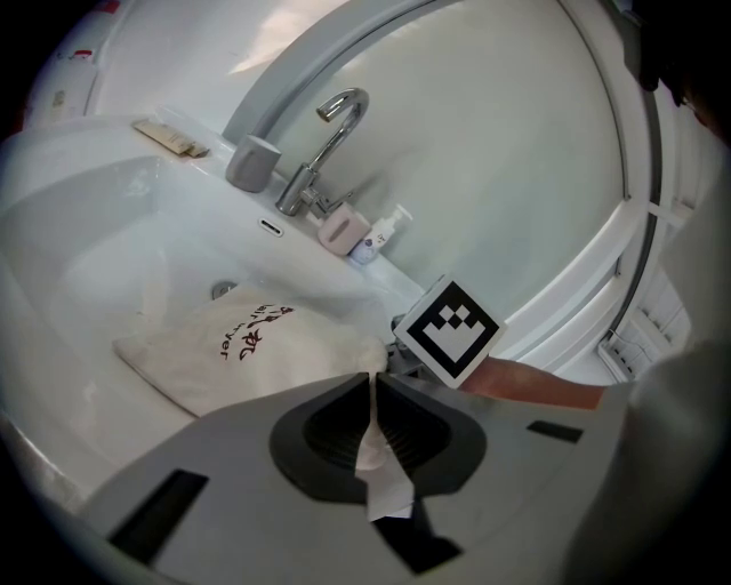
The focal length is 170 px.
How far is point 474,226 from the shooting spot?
59.0 centimetres

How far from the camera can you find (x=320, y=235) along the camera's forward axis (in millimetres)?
339

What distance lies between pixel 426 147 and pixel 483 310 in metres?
0.564

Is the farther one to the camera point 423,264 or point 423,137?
point 423,264

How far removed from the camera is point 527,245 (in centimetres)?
65.9

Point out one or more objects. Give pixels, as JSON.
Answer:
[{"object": "cloth bag", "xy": [194, 366]}, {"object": "sink", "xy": [103, 262]}]

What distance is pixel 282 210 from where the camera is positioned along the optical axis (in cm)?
32.0

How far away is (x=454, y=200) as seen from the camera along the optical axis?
52.9 cm

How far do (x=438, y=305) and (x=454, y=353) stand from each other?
3.5cm

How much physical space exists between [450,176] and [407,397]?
0.644 m

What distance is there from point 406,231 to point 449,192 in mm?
205

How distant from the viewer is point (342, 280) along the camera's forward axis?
384 mm

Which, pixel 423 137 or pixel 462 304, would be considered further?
pixel 423 137

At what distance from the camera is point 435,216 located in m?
0.558

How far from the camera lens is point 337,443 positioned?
0.222 feet

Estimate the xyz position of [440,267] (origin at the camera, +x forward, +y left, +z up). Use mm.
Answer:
(682, -296, 95)

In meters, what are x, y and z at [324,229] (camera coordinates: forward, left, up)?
(0.333, 0.089, 0.125)

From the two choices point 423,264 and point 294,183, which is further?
point 423,264
